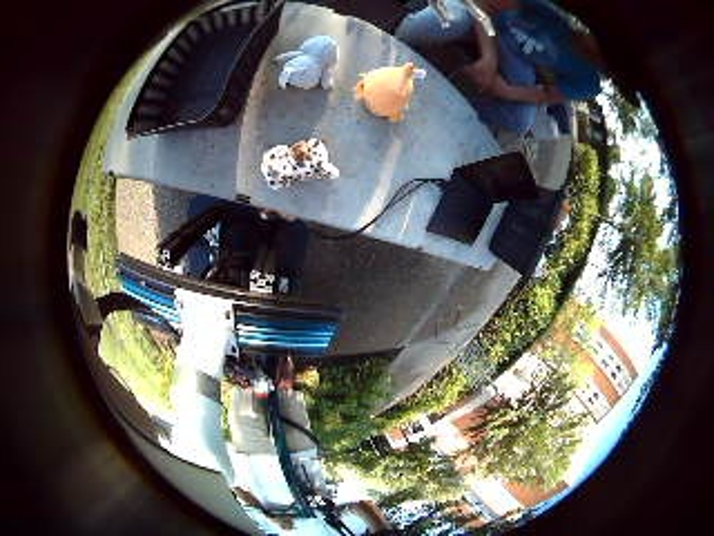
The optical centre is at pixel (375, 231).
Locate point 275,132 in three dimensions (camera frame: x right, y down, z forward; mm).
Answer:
(-220, -256, 301)

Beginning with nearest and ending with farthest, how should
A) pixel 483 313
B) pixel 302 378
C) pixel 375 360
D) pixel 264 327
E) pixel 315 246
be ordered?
pixel 264 327 < pixel 315 246 < pixel 302 378 < pixel 375 360 < pixel 483 313

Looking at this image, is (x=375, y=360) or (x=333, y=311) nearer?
(x=333, y=311)

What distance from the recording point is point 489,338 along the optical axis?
3200 millimetres

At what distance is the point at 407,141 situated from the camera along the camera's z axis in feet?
1.40

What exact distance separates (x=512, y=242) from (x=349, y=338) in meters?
1.57

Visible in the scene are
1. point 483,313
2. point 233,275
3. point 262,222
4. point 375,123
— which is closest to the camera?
point 375,123

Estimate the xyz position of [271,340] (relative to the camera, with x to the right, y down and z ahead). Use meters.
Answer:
(-0.234, 0.217, 0.318)

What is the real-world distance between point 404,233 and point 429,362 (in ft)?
11.48

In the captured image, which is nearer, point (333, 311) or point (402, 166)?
point (333, 311)

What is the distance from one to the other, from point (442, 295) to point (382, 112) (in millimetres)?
1911

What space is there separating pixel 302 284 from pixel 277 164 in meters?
0.98

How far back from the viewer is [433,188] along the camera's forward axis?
0.54m

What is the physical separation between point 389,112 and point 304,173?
237 millimetres

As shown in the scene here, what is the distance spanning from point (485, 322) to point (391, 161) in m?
4.26

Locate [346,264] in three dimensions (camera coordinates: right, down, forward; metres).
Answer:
(-0.180, 0.131, 1.162)

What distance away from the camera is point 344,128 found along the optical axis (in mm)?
354

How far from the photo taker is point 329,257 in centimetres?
109.1

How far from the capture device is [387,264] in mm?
1297

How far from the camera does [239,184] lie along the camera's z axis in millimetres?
322

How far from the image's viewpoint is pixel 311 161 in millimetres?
296

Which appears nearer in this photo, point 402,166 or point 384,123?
point 384,123

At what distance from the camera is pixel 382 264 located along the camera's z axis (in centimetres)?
127.9
